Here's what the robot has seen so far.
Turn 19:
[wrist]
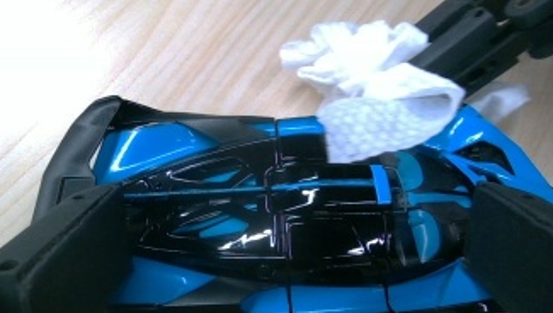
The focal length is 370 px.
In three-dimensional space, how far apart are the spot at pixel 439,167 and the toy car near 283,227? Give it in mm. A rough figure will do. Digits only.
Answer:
52
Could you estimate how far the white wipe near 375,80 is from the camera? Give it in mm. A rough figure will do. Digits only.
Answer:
124
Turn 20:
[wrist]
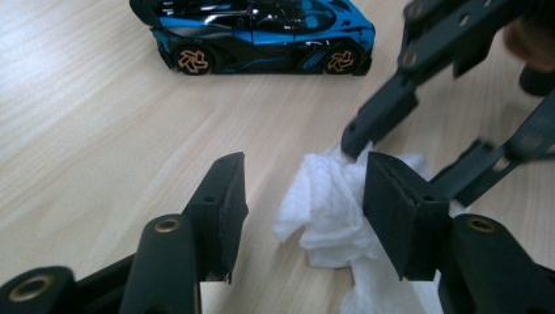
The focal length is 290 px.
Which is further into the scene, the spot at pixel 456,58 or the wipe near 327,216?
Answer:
spot at pixel 456,58
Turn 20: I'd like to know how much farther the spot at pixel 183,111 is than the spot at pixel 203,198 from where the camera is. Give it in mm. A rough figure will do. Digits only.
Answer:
85
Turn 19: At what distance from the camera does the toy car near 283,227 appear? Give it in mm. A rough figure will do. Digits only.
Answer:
92
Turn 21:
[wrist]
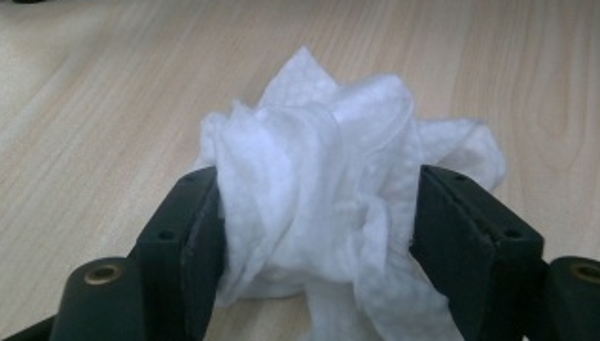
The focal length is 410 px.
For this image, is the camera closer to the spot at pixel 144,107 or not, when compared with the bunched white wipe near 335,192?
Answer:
Nope
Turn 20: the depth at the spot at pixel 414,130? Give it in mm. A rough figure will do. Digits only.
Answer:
172
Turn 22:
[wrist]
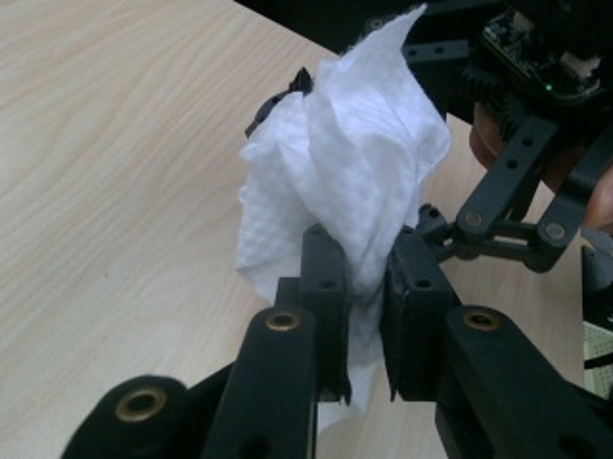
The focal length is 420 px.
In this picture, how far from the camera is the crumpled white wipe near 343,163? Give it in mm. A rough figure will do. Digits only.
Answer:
90
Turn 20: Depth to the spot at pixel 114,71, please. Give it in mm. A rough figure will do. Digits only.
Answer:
166
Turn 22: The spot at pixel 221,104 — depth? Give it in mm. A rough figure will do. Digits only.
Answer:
315
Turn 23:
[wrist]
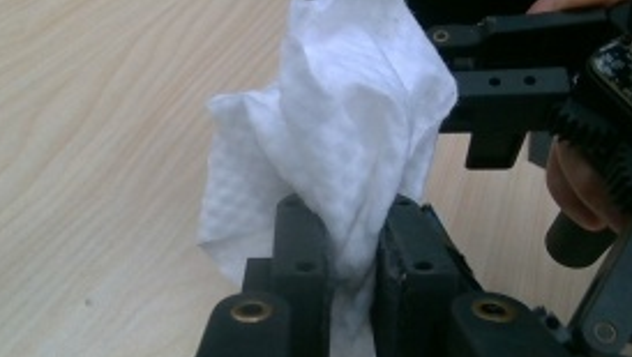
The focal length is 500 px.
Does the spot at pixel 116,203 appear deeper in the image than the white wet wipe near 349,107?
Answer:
Yep
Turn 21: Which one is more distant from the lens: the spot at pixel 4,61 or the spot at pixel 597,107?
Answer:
spot at pixel 597,107
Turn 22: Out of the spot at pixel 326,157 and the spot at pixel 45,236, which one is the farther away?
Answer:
spot at pixel 45,236
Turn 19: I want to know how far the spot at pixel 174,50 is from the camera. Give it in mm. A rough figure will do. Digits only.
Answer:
168
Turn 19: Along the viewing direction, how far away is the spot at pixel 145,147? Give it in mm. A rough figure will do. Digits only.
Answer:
106
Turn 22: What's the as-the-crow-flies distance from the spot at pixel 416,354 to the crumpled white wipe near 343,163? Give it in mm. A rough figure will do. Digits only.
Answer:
42
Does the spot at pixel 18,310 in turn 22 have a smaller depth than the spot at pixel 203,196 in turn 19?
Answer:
Nope
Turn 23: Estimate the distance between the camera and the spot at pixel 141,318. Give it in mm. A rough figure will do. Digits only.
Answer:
217
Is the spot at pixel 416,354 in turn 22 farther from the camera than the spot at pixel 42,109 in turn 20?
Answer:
Nope
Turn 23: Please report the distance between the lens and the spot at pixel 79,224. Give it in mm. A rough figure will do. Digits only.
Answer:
234
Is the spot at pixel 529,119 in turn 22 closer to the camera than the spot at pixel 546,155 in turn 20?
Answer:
Nope
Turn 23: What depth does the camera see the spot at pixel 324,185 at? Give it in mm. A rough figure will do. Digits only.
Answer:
92
